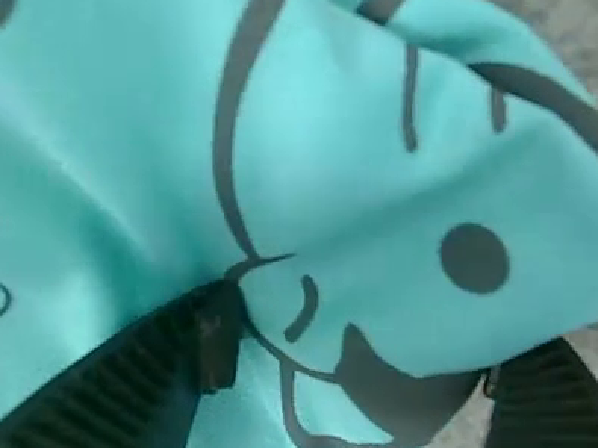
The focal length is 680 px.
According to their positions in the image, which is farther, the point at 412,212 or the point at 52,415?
the point at 412,212

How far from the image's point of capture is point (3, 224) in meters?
0.124

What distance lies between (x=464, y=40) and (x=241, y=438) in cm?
8.9

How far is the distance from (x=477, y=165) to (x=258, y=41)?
3.9 centimetres

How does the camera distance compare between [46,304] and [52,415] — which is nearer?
[52,415]

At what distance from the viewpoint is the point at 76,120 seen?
0.376ft

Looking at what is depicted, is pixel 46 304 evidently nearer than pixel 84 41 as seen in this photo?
No

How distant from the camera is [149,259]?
13.0 centimetres

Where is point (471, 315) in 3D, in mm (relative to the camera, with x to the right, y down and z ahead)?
(28, 15, 115)

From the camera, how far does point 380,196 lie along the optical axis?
0.369ft

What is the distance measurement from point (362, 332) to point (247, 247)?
26 millimetres

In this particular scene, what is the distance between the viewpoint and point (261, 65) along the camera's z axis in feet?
0.344

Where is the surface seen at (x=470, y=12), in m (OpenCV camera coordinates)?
(0.027, -0.034, 0.109)

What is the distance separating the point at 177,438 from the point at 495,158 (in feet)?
0.219

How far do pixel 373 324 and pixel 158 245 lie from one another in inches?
1.66

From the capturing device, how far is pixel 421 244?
114mm

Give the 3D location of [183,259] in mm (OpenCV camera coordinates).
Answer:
(-22, 7, 129)

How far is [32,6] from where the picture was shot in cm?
10.4

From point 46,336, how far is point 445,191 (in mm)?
82

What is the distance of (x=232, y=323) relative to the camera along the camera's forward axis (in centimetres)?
12.4

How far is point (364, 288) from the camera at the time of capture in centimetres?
12.1
